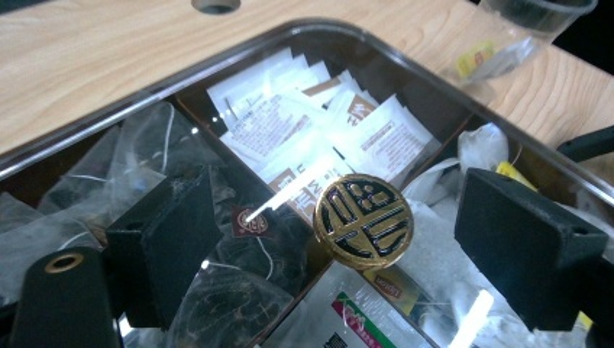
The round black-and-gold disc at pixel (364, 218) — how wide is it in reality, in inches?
1.2
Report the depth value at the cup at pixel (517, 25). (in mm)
232
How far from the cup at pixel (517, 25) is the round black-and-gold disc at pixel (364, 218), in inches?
9.0
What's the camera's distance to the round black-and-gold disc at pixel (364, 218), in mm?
101
